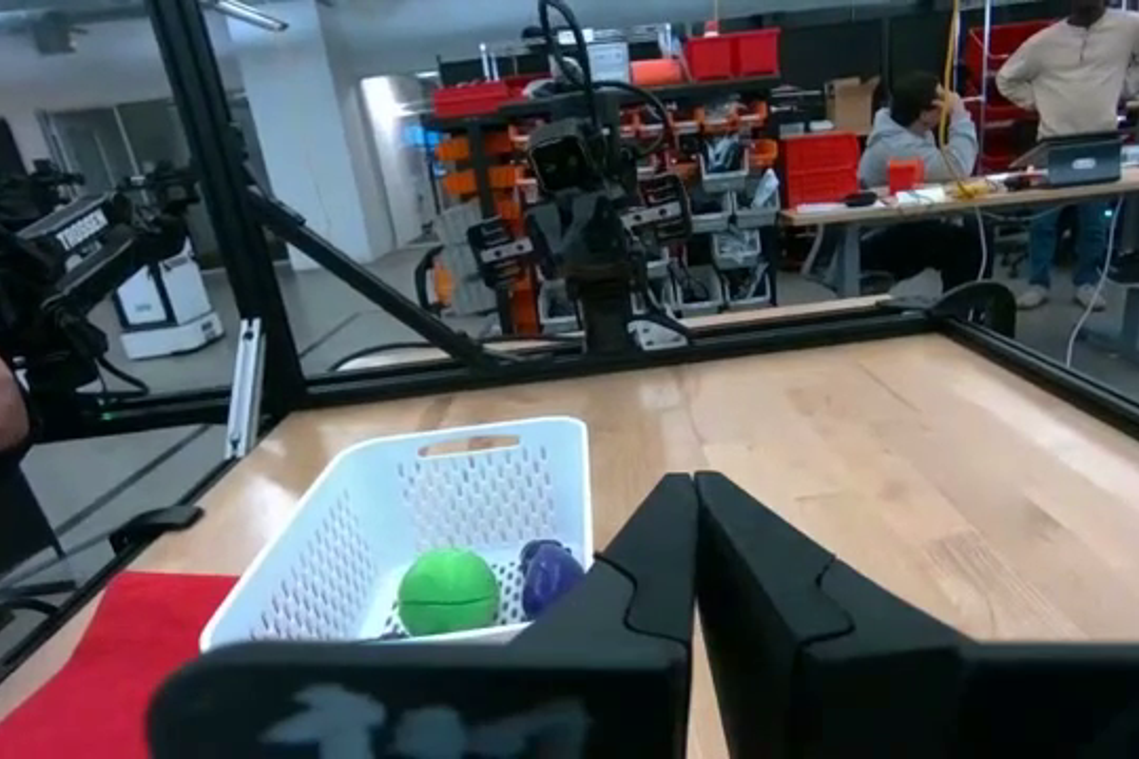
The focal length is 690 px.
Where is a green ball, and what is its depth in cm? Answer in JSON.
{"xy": [448, 587], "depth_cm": 32.7}
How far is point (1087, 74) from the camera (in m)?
2.315
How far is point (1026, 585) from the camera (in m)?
0.346
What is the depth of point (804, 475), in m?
0.474
